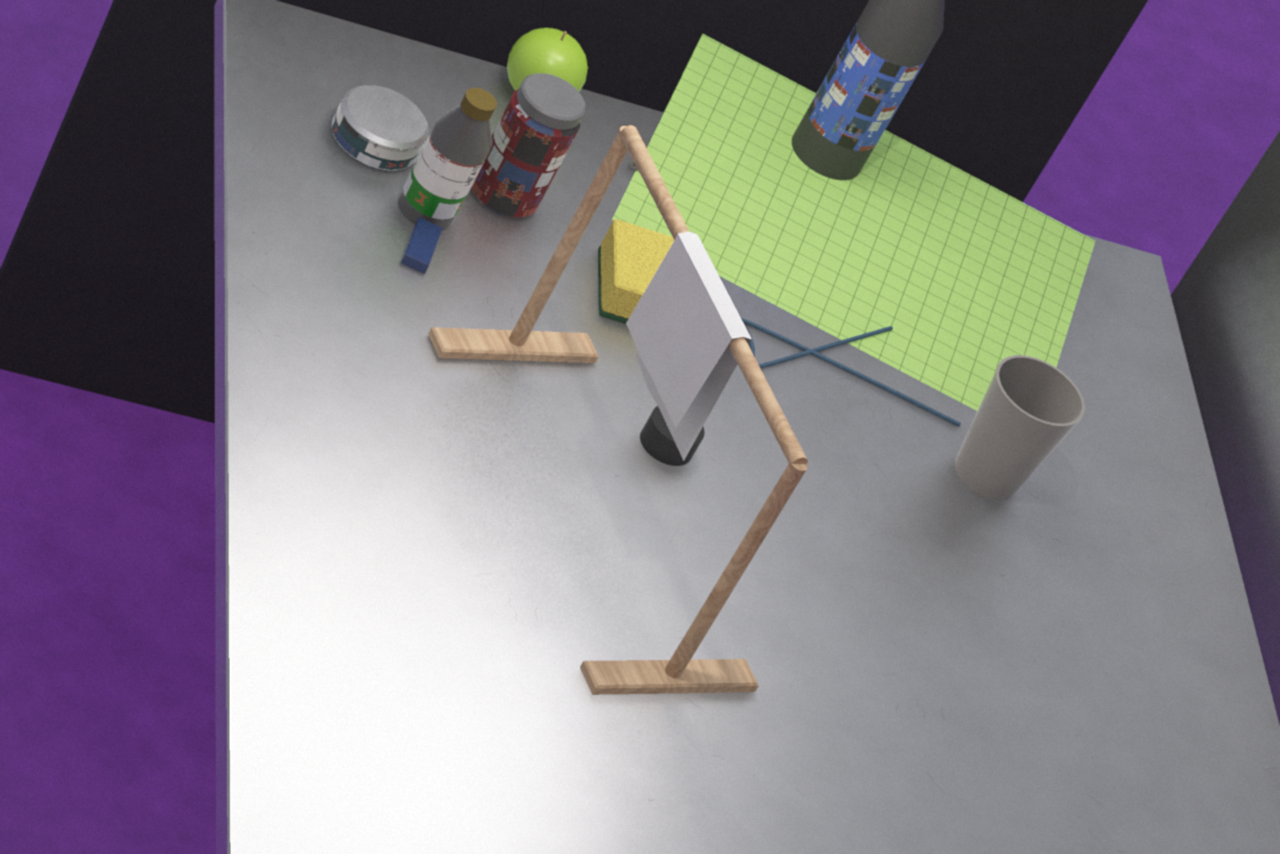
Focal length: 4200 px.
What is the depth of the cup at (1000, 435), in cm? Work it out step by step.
Physical size ≈ 13.4 cm
Opposite edges: (961, 479), (1058, 370)
Size in pixels = sqrt((1058 - 961)^2 + (479 - 370)^2) = 146 px
Distance = focal length * physical size / size in pixels = 4200 * 13.4 / 146 = 385.5 cm
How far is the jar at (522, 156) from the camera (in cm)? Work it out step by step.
Physical size ≈ 13.8 cm
Opposite edges: (495, 212), (562, 79)
Size in pixels = sqrt((562 - 495)^2 + (212 - 79)^2) = 149 px
Distance = focal length * physical size / size in pixels = 4200 * 13.8 / 149 = 389.0 cm
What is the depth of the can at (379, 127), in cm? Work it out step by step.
Physical size ≈ 8.4 cm
Opposite edges: (338, 107), (421, 148)
Size in pixels = sqrt((421 - 338)^2 + (148 - 107)^2) = 93 px
Distance = focal length * physical size / size in pixels = 4200 * 8.4 / 93 = 379.4 cm
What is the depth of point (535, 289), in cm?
367.3
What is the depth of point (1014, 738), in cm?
362.0
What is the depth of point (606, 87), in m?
4.492
